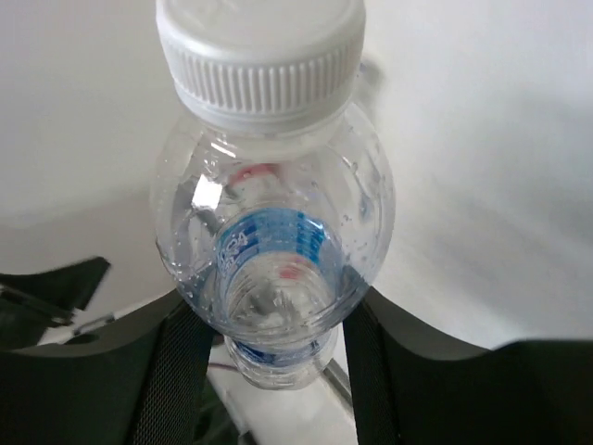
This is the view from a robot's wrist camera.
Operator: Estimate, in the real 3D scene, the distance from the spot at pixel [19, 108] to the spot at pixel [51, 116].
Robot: about 1.7 inches
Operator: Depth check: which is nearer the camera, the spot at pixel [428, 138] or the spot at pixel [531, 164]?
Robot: the spot at pixel [531, 164]
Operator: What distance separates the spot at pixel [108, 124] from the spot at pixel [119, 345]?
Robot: about 28.7 inches
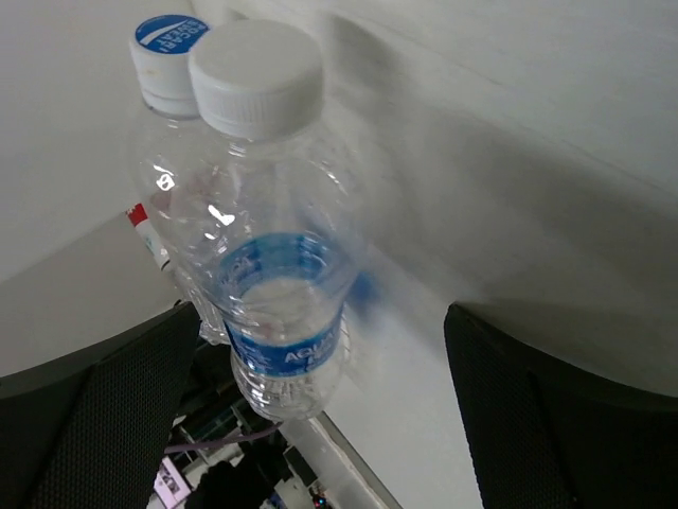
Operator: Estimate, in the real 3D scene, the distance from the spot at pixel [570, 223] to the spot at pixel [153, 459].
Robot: about 4.7 inches
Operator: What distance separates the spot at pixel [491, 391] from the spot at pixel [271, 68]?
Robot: about 3.7 inches
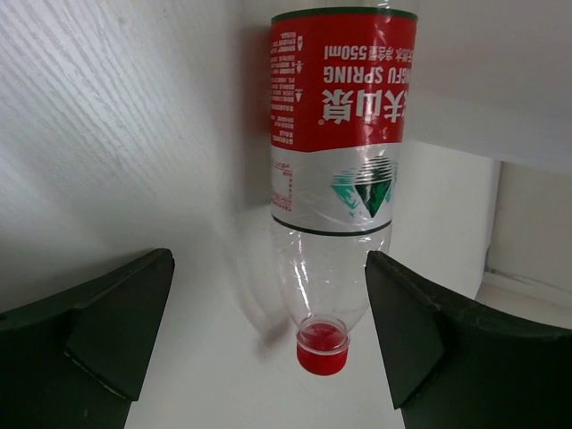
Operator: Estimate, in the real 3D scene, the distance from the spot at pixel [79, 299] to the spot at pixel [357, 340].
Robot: about 11.7 inches
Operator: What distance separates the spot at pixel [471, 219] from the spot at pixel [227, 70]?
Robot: about 23.1 inches
